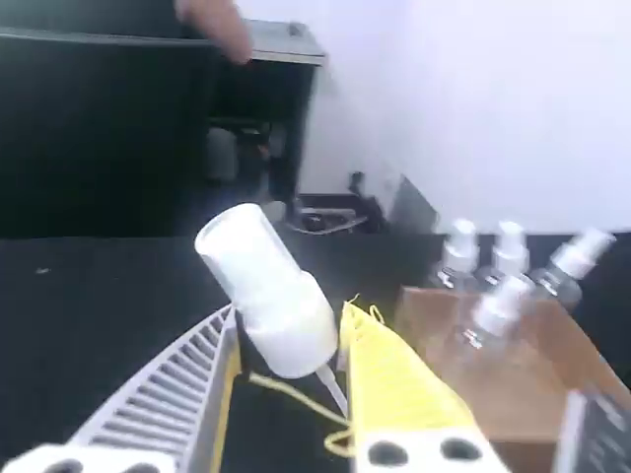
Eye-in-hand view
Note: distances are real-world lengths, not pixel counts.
Let me check the distance from the spot at 408,22 to the spot at 69,330. Roughly is fine.
=> 1.38m
Checking: how far is the spot at 69,330 from my camera right now? Roughly is fine.
=> 0.40m
how far behind the spot at 186,102, depth-wise, is the spot at 408,22? Roughly is fine.
=> 0.72m
Quick one: depth of the spot at 566,358? Roughly is fine.
=> 0.42m
